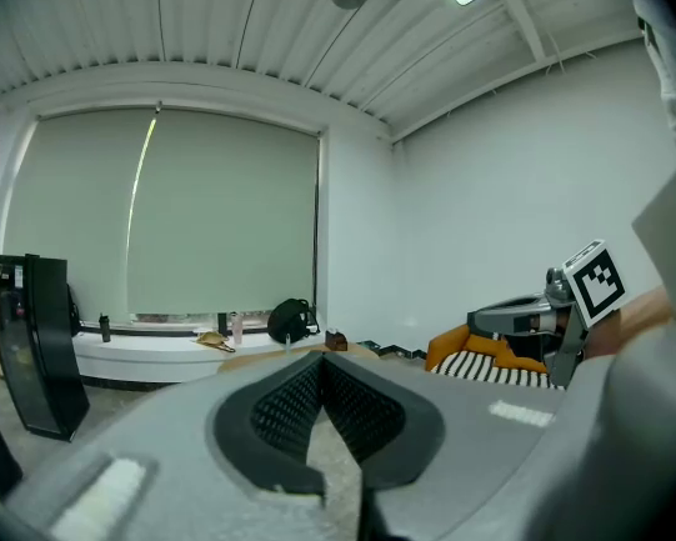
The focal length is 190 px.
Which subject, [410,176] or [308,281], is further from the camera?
[410,176]

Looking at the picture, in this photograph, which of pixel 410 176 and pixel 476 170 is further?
pixel 410 176

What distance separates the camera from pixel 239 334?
1.403 m

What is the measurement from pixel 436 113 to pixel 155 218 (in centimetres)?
291.1

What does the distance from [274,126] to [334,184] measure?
90.9 centimetres

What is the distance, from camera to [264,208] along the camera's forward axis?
1.613 metres

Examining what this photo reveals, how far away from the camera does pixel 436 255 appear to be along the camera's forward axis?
75.63 inches

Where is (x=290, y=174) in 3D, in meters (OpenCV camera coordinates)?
(-0.467, -0.975, 1.732)

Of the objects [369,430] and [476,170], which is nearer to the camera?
[369,430]

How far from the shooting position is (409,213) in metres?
2.168

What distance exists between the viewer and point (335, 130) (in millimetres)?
1756

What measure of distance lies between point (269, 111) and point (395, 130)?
1537 mm

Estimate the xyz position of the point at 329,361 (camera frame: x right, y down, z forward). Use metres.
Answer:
(-0.004, 0.051, 0.099)

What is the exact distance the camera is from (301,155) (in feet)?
5.866

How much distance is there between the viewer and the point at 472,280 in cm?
160.8

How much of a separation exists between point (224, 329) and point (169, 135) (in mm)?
1861

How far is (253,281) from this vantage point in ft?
5.212

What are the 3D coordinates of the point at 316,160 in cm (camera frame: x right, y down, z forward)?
(-21.7, -121.4, 188.5)

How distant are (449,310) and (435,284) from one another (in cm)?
30.7

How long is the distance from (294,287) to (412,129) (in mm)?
2284

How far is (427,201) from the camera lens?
1.969 m

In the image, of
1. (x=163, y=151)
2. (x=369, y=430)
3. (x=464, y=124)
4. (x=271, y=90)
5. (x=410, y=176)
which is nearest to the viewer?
(x=369, y=430)

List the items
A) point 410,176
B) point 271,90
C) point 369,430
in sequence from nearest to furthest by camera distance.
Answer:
point 369,430, point 271,90, point 410,176
